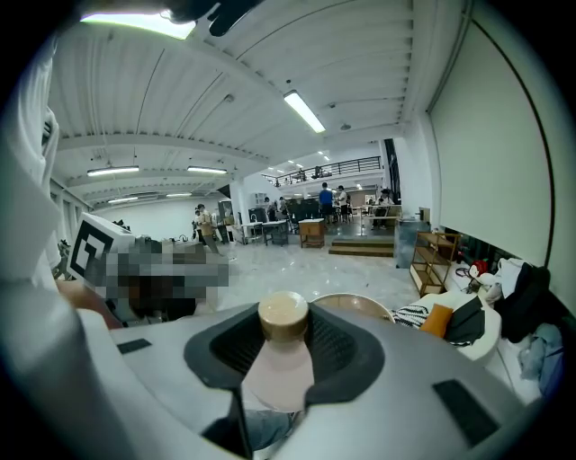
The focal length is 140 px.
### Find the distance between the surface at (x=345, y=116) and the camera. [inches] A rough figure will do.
About 79 inches

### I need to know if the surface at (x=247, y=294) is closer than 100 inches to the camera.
Yes

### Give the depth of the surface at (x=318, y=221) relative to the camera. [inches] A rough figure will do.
About 131 inches

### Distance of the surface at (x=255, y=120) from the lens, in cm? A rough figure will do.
About 200 centimeters

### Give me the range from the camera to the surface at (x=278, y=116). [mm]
About 1974 millimeters

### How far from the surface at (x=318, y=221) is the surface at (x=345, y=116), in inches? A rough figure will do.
About 94 inches

